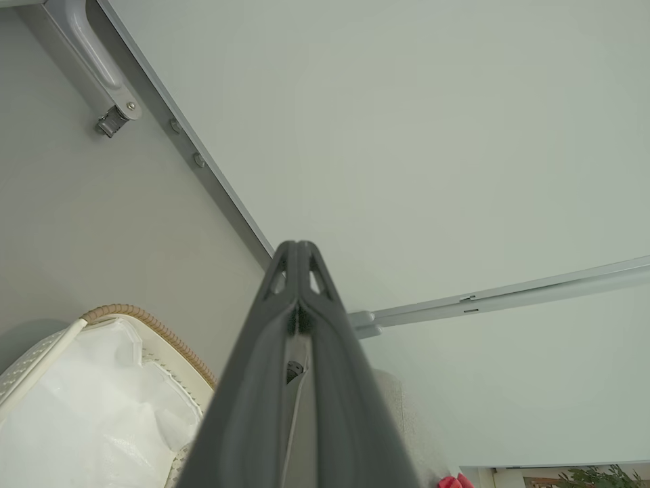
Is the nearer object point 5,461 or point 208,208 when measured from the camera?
point 5,461

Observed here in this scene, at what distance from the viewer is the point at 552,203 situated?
26.82 inches

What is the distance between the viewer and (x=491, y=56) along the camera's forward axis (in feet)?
1.748

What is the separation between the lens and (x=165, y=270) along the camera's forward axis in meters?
0.604

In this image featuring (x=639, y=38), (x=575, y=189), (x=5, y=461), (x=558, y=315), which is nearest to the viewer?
(x=5, y=461)

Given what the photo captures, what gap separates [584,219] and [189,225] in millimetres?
804

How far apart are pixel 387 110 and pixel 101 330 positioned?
0.559 metres

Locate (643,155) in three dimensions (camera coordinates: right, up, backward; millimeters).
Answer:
(538, 150, -588)

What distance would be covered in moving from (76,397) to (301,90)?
1.898ft

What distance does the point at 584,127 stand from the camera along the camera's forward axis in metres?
0.578

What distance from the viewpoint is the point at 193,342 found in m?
0.625

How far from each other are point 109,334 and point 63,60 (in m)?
0.486

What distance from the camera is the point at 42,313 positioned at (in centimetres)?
39.6

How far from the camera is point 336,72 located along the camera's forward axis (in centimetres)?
56.8

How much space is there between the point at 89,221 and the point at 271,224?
0.393m

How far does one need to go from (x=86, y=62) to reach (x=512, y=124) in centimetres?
71.7

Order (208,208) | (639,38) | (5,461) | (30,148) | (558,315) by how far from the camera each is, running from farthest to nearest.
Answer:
(558,315) > (208,208) > (639,38) > (30,148) > (5,461)

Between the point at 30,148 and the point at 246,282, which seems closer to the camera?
the point at 30,148

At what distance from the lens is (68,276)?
0.439m

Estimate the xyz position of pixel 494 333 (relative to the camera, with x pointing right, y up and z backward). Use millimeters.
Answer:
(450, -237, -936)

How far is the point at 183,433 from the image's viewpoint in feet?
1.532

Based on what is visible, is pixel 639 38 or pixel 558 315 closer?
pixel 639 38

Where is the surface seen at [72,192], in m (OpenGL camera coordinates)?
(-0.394, 0.080, -0.471)
